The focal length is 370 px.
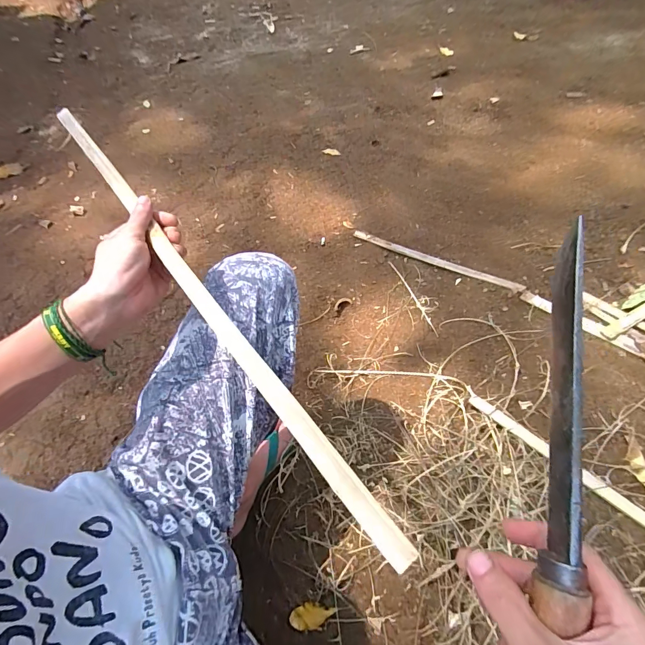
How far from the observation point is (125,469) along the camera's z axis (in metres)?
0.45

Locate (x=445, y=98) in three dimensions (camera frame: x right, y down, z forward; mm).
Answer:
(504, -919, 1524)

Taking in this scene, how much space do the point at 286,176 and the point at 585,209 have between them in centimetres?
92.2

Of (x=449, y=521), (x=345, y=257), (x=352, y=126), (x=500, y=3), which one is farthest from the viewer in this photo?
(x=500, y=3)

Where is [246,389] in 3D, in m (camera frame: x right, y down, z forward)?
(-0.096, 0.084, 0.468)

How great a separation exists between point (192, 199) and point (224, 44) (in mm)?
1451

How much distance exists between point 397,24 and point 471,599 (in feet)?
8.64

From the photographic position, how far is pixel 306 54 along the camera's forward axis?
192.5 centimetres

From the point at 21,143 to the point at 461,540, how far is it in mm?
2300

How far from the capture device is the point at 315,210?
119.5cm

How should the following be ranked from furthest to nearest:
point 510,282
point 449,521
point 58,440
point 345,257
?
point 345,257 > point 510,282 > point 58,440 > point 449,521

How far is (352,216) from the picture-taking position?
45.36 inches

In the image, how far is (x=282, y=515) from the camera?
2.233 ft

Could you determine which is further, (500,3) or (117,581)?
(500,3)

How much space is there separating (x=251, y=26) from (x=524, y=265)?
2.23 meters

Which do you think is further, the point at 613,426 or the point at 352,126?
the point at 352,126

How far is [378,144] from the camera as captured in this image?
135.9 centimetres

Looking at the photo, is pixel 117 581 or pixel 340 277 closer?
pixel 117 581

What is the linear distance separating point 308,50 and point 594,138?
1.46 metres

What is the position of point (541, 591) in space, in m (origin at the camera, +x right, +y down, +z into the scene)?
(0.125, 0.154, 0.212)

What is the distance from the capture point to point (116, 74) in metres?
2.16

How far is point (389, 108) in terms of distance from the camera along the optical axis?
1.53 m

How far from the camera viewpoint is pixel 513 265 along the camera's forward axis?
966mm
